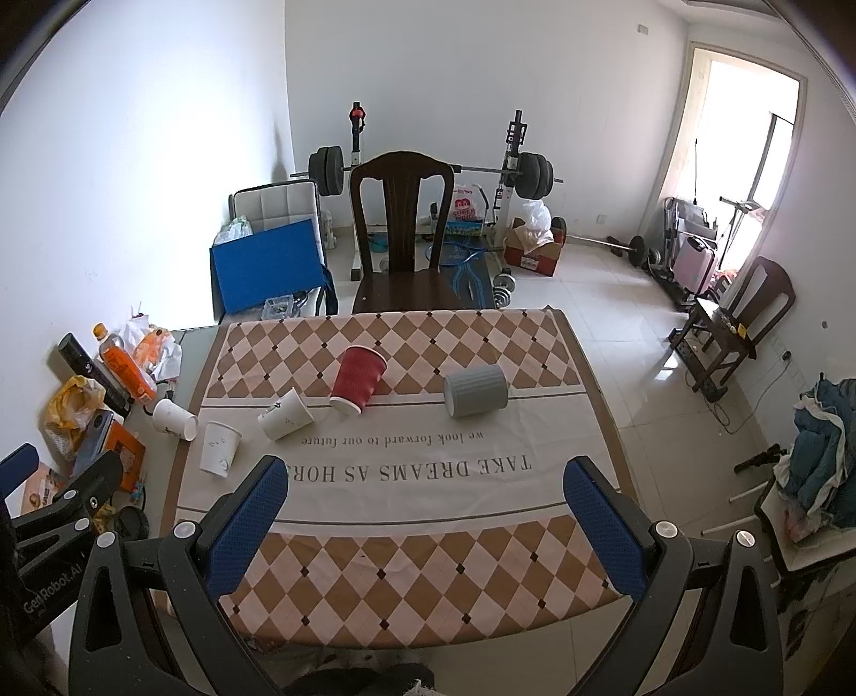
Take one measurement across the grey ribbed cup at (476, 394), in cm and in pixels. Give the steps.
True span ≈ 8.0 cm
Opposite edges: (471, 368), (480, 412)
Span in the image = √((480 - 471)² + (412 - 368)²) = 45 px
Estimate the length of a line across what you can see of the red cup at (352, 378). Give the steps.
True span ≈ 7.3 cm
Opposite edges: (338, 371), (374, 389)
Span in the image = √((374 - 338)² + (389 - 371)²) = 40 px
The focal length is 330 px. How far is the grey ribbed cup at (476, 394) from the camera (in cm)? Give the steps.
Depth = focal length × true span / span in the image = 330 × 8.0 / 45 = 58.7 cm
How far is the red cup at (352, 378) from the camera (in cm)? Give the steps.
Depth = focal length × true span / span in the image = 330 × 7.3 / 40 = 60.2 cm
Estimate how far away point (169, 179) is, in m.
0.70
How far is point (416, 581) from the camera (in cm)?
42.4
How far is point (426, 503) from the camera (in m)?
0.51
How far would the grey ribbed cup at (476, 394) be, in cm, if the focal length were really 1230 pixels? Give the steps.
Depth = focal length × true span / span in the image = 1230 × 8.0 / 45 = 218.7 cm
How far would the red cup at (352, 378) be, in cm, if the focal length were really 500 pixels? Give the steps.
Depth = focal length × true span / span in the image = 500 × 7.3 / 40 = 91.2 cm
